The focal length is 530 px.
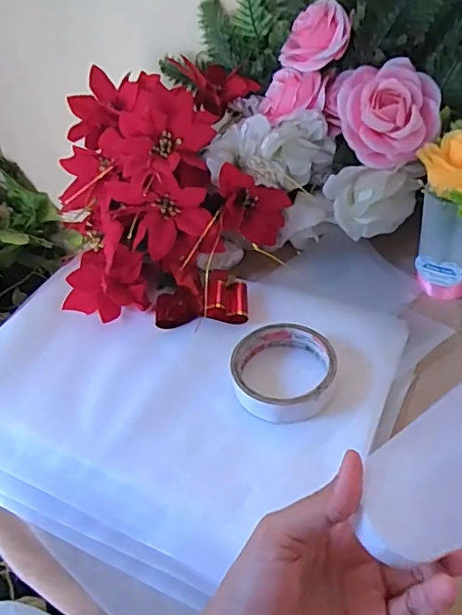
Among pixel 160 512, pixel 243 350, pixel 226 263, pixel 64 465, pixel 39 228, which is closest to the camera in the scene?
pixel 160 512

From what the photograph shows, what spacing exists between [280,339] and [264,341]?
15mm

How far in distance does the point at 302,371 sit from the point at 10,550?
0.379 m

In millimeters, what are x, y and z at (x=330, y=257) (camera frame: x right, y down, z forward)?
(105, -53, 549)

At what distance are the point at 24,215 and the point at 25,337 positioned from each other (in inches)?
29.46

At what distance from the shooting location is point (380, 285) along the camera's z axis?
52.7cm

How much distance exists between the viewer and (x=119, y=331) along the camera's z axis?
52.4cm

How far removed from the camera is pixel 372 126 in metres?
0.479

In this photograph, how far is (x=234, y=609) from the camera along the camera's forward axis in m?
0.254

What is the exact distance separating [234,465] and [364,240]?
0.280m

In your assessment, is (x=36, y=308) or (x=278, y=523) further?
(x=36, y=308)

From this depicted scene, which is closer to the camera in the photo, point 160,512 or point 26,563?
point 160,512

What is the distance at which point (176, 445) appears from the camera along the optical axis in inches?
16.26

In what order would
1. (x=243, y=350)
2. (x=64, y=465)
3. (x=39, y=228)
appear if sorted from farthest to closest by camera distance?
(x=39, y=228), (x=243, y=350), (x=64, y=465)

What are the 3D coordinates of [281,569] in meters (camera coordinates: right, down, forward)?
(0.023, 0.121, 0.247)

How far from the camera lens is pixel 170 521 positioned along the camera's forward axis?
374mm

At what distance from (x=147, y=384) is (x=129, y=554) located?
0.142 metres

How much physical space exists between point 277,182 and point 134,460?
12.09 inches

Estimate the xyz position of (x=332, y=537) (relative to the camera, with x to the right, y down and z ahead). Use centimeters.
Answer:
(5.4, 12.3, 28.5)

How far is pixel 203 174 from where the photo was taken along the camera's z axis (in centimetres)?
52.1

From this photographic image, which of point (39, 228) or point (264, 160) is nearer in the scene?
point (264, 160)

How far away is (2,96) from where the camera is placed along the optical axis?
106.4 centimetres

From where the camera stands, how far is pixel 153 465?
40.2 cm
